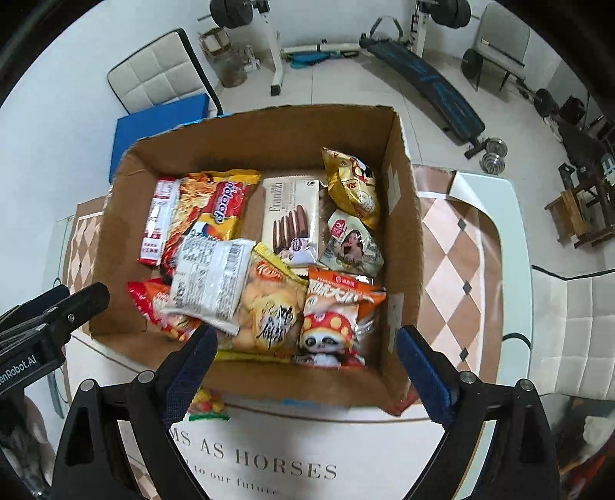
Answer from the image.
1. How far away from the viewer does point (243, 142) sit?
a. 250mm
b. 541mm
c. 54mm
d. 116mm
a.
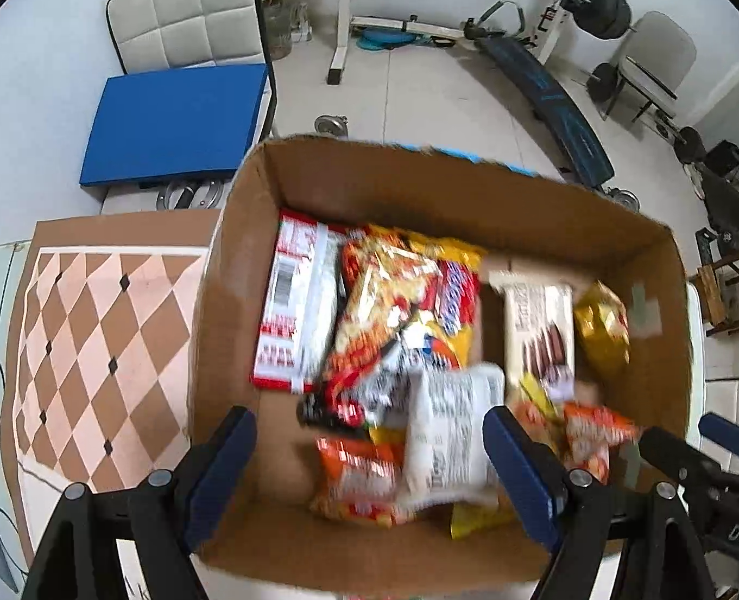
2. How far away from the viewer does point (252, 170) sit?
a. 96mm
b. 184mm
b.
